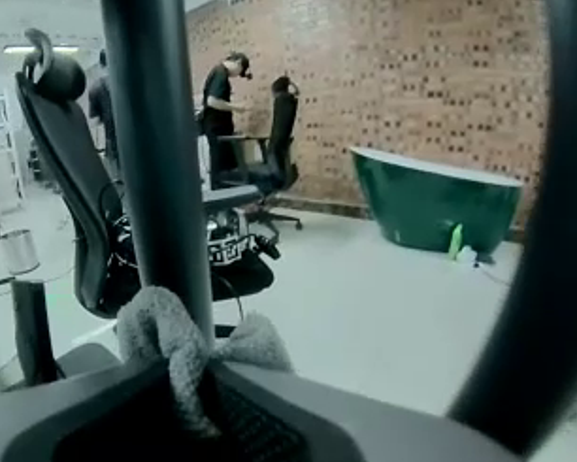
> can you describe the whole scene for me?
the view is past some dark gripper parts into a room with a pale floor and a wall that looks like brick. there are black office chairs on the left and in the middle, with someone in a dark cap and dark clothes standing near one of them. a green tub with a white rim sits against the wall on the right, with a bright green bottle in front of it.
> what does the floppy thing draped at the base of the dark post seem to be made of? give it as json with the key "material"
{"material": "fluffy fabric, like towelling"}
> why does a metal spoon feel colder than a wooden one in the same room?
metal conducts heat away from your hand faster than wood does, so it feels colder even at the same temperature.
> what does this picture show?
it shows a bright room with office chairs, a green bathtub by a brick-patterned wall, and people in dark clothes standing in the background.
> whether the point at (391, 178) is farther from the viewer than the bunched grey cloth near (195, 346)
Return a boolean.
true
